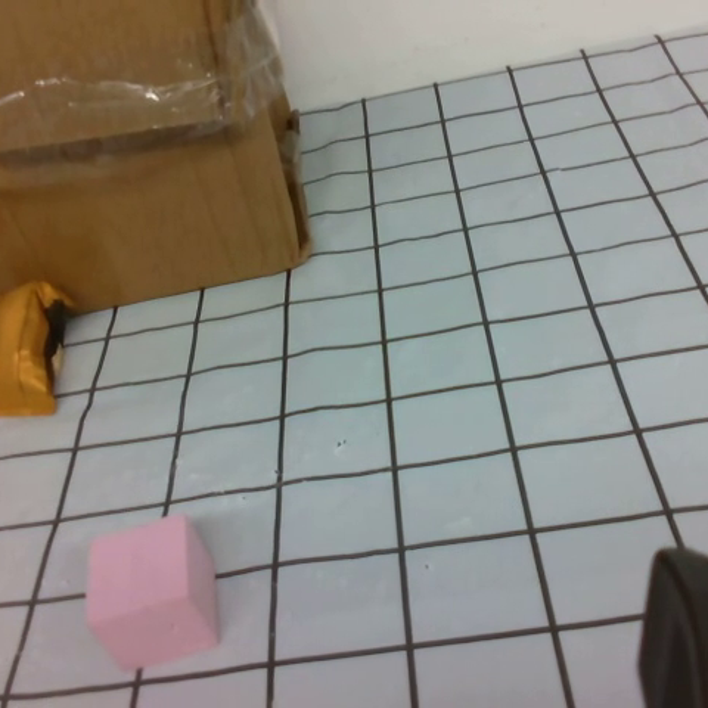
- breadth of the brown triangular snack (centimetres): no brown triangular snack visible
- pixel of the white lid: not visible
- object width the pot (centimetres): pot not found
